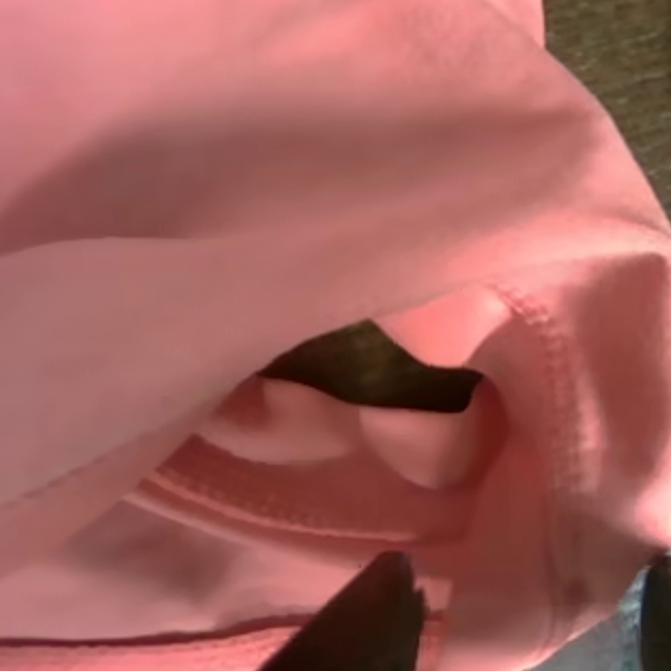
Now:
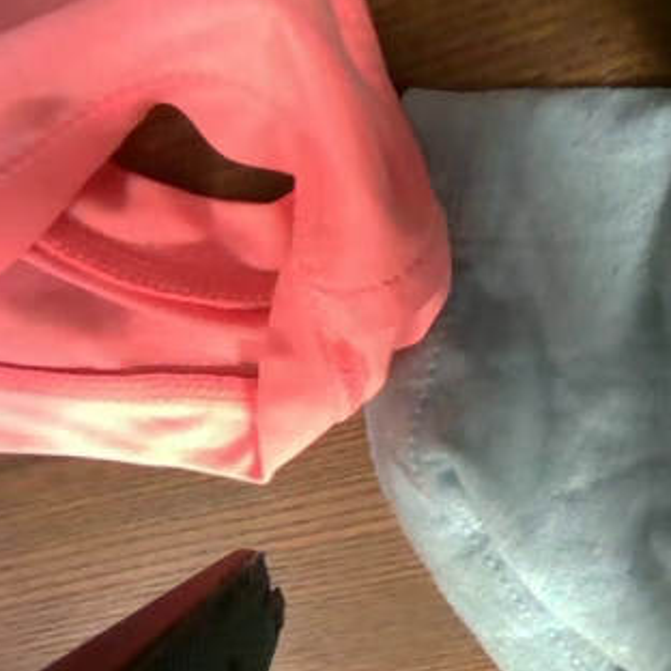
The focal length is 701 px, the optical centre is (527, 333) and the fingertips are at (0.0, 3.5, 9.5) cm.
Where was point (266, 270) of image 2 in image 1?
[436, 488]
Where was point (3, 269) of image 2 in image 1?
[95, 518]
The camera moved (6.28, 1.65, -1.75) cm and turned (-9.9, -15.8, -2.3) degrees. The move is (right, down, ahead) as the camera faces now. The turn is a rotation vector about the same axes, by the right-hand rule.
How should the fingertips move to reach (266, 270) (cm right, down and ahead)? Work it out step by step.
Match in image 1: (436, 488)
Lens distortion: small
Corrected for the turn = (436, 488) rotated by (9.9, 15.8, 2.3) degrees = (627, 364)
Shift in x = 627 − 266 = 361 px
Pixels from centre = 627 − 527 = 100 px
Depth = (focal length × move right − pixels from centre × move ahead) ÷ shift = (701 × 6.28 − 100 × (-1.75)) ÷ 361 = (4402.28 − (-175)) ÷ 361 = 4577.28 ÷ 361 = 12.7 cm
Right of the camera = (x − centre x) × depth ÷ focal length = (266 − 527) × 12.7 ÷ 701 = -4.7 cm
Down from the camera = (y − centre y) × depth ÷ focal length = (270 − 333) × 12.7 ÷ 701 = -1.1 cm
From the fingertips = (right, down, depth) − fingertips = (-4.7, -1.1, 12.7) − (0.0, 3.5, 9.5) = (-4.7, -4.6, 3.2) cm
Is that point where the fingertips would close? no
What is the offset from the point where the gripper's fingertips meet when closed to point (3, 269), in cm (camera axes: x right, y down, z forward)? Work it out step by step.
Match in image 1: (95, 518)
Lens distortion: small
Corrected for the turn = (95, 518) rotated by (9.9, 15.8, 2.3) degrees = (332, 367)
Shift in x = 332 − 3 = 329 px
Pixels from centre = 332 − 527 = -195 px
Depth = (focal length × move right − pixels from centre × move ahead) ÷ shift = (701 × 6.28 − (-195) × (-1.75)) ÷ 329 = (4402.28 − 341.25) ÷ 329 = 4061.03 ÷ 329 = 12.3 cm
Right of the camera = (x − centre x) × depth ÷ focal length = (3 − 527) × 12.3 ÷ 701 = -9.2 cm
Down from the camera = (y − centre y) × depth ÷ focal length = (269 − 333) × 12.3 ÷ 701 = -1.1 cm
From the fingertips = (right, down, depth) − fingertips = (-9.2, -1.1, 12.3) − (0.0, 3.5, 9.5) = (-9.2, -4.6, 2.8) cm
Is that point where the fingertips would close? no
